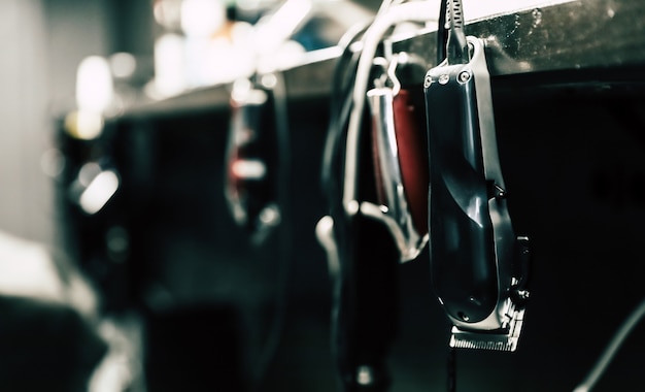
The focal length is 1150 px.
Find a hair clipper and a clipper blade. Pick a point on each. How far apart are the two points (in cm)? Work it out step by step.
Hair clipper: at (470, 205), depth ≈ 65.1 cm
Clipper blade: at (490, 337), depth ≈ 66.8 cm
Offset across the image ≈ 7.8 cm
Depth offset = 66.8 - 65.1 = 1.7 cm
Distance = √(offset across the image² + depth offset²) = √(7.8² + 1.7²) = 8.0 cm
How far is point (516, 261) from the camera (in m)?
0.659
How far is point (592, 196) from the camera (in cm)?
89.9
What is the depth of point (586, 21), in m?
0.615
